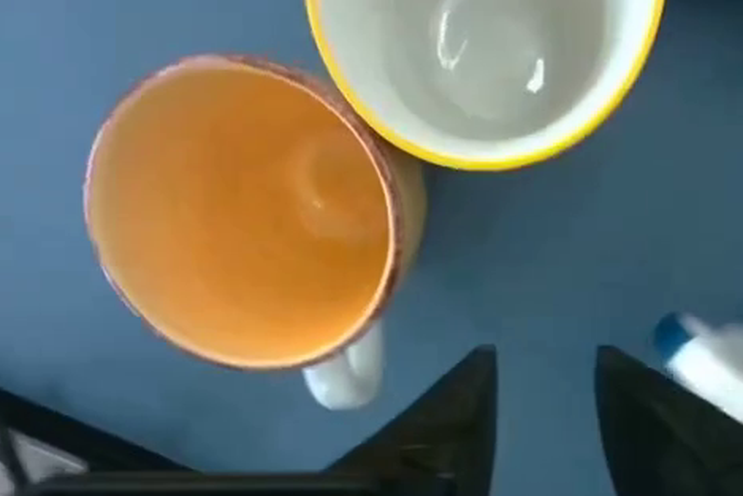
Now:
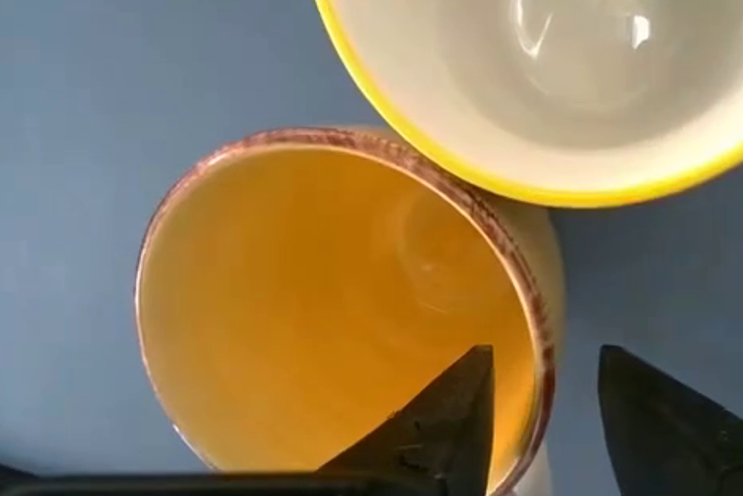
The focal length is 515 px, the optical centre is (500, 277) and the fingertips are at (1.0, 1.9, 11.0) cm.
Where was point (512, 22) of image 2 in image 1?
[435, 37]
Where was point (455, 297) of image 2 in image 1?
[338, 225]
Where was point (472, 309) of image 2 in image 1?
[348, 238]
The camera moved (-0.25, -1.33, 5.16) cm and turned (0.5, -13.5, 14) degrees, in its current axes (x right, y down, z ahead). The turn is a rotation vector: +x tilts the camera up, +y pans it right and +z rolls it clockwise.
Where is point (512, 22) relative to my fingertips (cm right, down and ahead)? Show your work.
Match in image 1: (435, 37)
Lens distortion: small
Without the rotation = (435, 37) rotated by (-0.5, 13.5, -14) degrees = (501, 54)
Parallax in y = 54 - 22 = 32 px
Pixels from centre = 54 - 277 = -223 px
Depth = (focal length * move down - pixels from centre * move ahead) / parallax = (515 * (-1.33) - (-223) * 5.16) / 32 = (-684.95 - (-1150.68)) / 32 = 465.73 / 32 = 14.6 cm
Right of the camera = (x - centre x) * depth / focal length = (512 - 500) * 14.6 / 515 = 0.3 cm
Down from the camera = (y - centre y) * depth / focal length = (22 - 277) * 14.6 / 515 = -7.2 cm
From the fingertips = (right, down, depth) - fingertips = (0.3, -7.2, 14.6) - (1.0, 1.9, 11.0) = (-0.7, -9.1, 3.6) cm
Between the fingers? no
